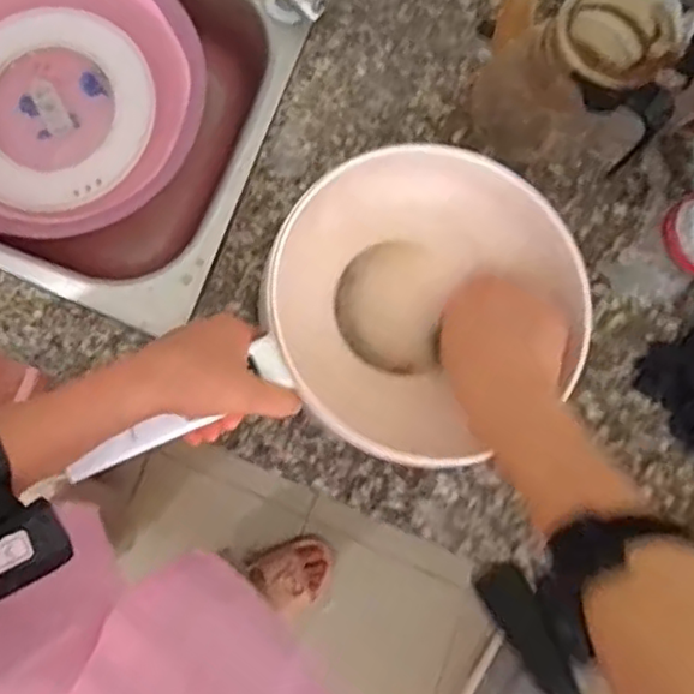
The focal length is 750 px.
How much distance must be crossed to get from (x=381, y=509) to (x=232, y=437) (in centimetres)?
13.4

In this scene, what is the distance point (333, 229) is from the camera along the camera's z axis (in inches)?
24.43

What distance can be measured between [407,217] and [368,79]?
0.158 meters

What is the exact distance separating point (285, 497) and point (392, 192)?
37.64 inches

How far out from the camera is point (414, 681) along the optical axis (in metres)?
1.546

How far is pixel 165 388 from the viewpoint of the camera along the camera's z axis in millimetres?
472

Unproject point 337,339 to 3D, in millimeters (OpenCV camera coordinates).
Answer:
(-11, -11, 635)

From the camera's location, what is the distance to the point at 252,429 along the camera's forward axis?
0.645 meters

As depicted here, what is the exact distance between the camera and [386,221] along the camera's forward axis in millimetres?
624

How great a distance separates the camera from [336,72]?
67.8 cm

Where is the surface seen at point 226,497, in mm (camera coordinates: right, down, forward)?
(-232, 266, 1450)

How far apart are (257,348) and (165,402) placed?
91 millimetres

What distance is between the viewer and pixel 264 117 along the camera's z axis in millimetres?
671

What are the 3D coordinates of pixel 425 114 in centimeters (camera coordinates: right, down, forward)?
(7.1, -21.7, 69.5)

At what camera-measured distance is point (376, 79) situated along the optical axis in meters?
0.688

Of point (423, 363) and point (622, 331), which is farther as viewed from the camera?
point (622, 331)

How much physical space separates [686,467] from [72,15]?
2.271ft

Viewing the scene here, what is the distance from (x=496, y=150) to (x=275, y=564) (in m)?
0.934

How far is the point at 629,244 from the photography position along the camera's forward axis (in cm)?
72.2
